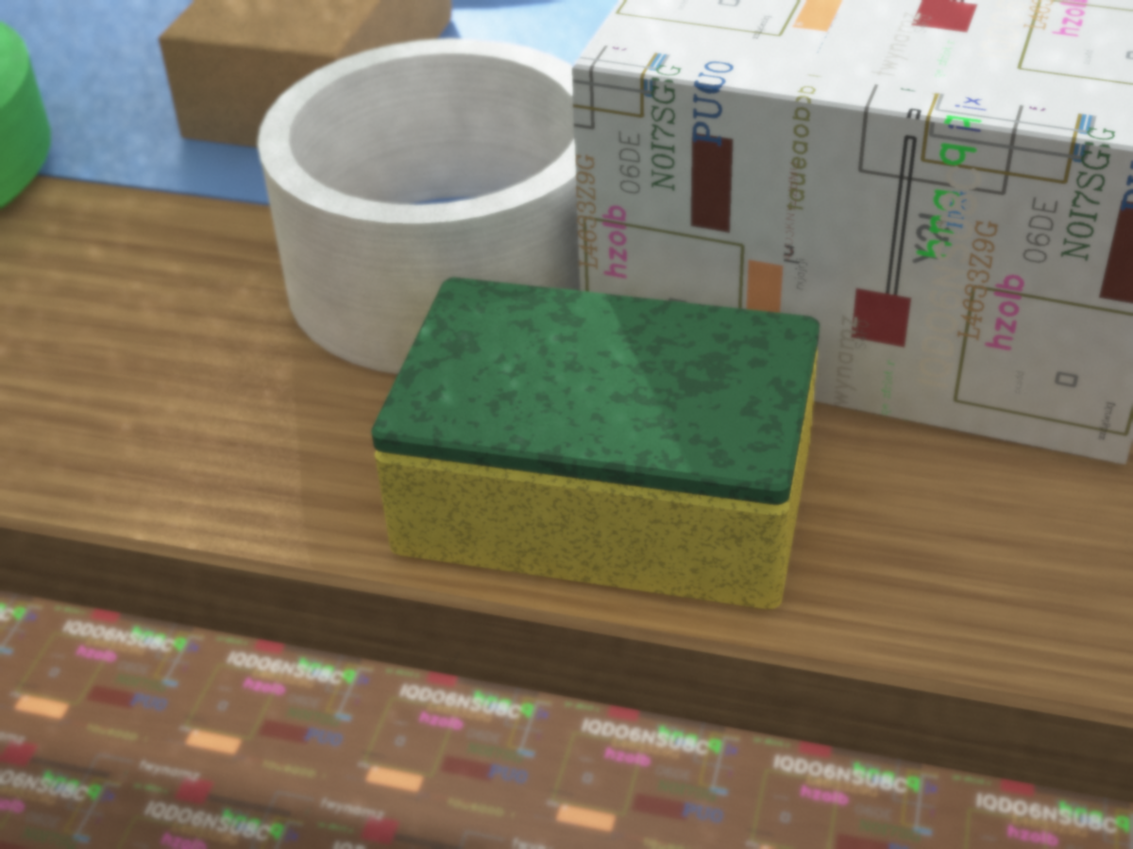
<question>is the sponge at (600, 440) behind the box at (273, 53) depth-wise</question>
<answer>no</answer>
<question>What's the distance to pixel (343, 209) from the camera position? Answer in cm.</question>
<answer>approx. 38.3 centimeters</answer>
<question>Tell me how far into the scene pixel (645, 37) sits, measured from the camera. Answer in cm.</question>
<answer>approx. 36.4 centimeters</answer>
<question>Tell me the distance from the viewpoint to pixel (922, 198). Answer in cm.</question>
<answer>approx. 34.6 centimeters</answer>
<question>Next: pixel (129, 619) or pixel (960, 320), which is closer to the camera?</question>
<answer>pixel (960, 320)</answer>
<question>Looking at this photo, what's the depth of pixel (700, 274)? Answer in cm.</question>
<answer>approx. 38.2 centimeters</answer>
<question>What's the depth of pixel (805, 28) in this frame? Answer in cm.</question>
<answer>approx. 36.4 centimeters</answer>
